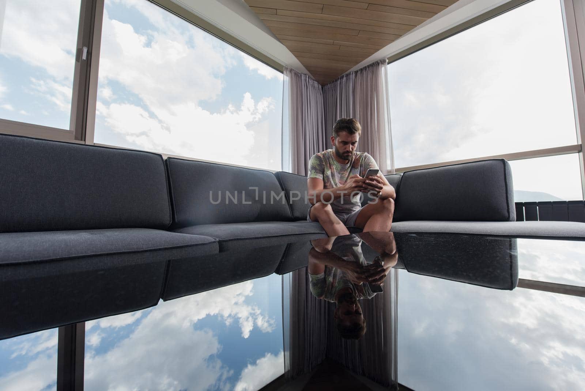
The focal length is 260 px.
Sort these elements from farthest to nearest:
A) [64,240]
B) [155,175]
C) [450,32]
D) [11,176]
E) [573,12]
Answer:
1. [450,32]
2. [573,12]
3. [155,175]
4. [11,176]
5. [64,240]

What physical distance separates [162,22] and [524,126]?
12.2 ft

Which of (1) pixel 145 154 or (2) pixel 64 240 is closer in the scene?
(2) pixel 64 240

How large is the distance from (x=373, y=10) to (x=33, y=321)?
10.4ft

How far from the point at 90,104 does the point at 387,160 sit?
3057mm

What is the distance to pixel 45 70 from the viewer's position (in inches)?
74.6

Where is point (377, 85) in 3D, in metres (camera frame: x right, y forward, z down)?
(1.13, 3.45, -1.45)

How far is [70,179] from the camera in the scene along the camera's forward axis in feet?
3.54

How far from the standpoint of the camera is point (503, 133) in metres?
2.64

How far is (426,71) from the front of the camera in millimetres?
3246

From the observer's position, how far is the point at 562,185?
2.37 meters

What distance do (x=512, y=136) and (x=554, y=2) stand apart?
1.27 m

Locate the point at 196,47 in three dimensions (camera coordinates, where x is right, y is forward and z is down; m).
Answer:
(-1.06, 2.88, -1.64)

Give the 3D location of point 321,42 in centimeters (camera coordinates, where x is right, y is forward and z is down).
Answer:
(34, 305, -179)

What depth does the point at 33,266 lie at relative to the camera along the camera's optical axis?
52 centimetres

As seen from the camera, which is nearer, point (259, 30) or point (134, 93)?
point (134, 93)

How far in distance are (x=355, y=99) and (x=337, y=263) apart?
3.65m

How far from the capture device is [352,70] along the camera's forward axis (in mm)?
3697

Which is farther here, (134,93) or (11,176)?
(134,93)

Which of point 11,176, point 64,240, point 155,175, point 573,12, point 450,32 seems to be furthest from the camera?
point 450,32

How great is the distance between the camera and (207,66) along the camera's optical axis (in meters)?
2.97

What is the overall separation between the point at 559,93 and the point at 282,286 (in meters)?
3.40

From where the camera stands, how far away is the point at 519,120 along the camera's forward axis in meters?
2.57
